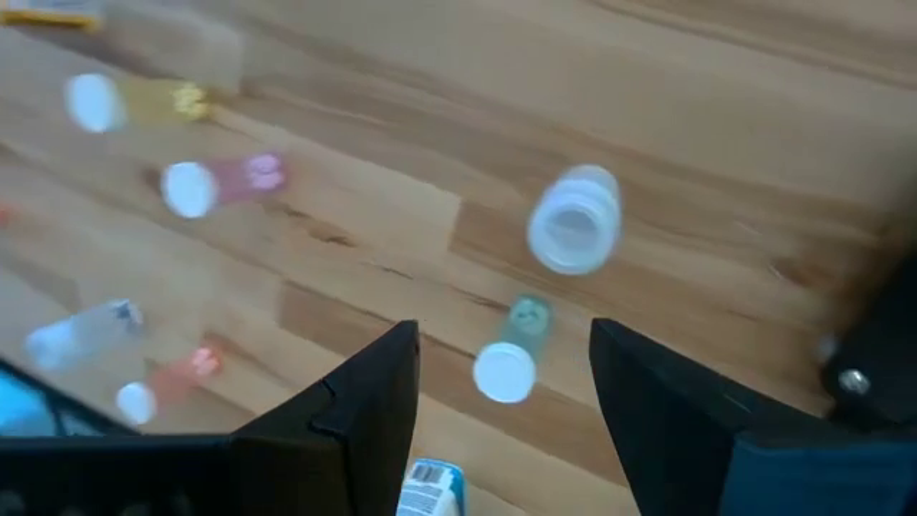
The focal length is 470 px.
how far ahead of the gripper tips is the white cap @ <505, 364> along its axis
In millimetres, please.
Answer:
74 mm.
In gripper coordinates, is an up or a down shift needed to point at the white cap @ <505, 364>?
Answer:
Down.
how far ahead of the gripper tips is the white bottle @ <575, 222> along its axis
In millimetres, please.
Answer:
69 mm.
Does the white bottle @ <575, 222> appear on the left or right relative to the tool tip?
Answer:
Right.
